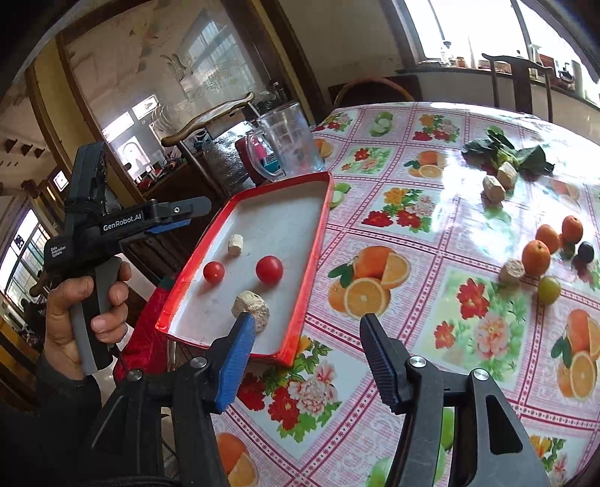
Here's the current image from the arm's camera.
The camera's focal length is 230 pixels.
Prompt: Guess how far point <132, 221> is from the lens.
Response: 14.3 cm or so.

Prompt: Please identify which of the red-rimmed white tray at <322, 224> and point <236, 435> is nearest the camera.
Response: The nearer one is point <236, 435>.

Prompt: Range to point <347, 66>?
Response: About 132.0 cm from the camera.

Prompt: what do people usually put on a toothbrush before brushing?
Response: toothpaste

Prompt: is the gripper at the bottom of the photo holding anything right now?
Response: no, its jaws are open and there's nothing between them.

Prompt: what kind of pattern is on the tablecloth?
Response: flowers and fruit in squares

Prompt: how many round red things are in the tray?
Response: two

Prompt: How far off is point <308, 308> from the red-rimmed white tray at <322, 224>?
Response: About 10.3 cm.

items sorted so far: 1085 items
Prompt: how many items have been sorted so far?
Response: 1085 items have been sorted so far.

